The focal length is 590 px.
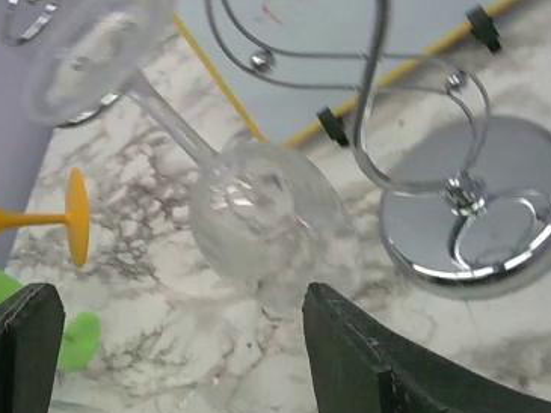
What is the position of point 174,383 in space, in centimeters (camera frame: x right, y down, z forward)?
(-9.9, 17.4, 56.9)

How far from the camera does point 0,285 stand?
57.9 centimetres

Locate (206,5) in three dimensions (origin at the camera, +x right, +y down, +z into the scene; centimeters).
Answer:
(-6.6, -19.1, 55.9)

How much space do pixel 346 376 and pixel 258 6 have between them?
49.8 centimetres

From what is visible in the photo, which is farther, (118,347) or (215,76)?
(118,347)

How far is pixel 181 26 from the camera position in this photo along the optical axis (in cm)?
57.4

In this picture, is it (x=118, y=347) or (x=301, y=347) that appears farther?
(x=118, y=347)

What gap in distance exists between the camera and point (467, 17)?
52.3 cm

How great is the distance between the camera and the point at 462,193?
445 mm

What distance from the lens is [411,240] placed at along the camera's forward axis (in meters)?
0.47

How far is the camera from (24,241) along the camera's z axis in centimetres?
88.0

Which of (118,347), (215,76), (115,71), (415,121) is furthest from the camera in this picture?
(118,347)

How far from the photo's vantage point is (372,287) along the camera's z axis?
1.618 ft

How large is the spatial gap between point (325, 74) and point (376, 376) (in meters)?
0.50

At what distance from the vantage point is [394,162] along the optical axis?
537mm

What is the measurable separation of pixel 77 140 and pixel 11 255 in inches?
8.29

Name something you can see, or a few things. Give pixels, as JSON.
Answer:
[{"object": "clear wine glass", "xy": [266, 208]}]

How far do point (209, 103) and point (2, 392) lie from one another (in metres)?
0.67
